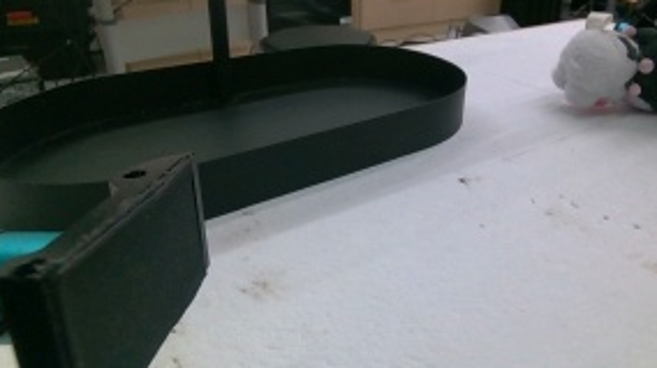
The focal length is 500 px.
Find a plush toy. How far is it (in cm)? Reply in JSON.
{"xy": [630, 65], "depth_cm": 34.3}
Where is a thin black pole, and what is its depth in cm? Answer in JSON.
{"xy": [223, 52], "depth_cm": 35.3}
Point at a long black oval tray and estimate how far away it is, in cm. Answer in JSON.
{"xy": [318, 112], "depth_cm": 36.3}
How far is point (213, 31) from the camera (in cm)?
34.6
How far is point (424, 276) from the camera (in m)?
0.203
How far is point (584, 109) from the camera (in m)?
0.382
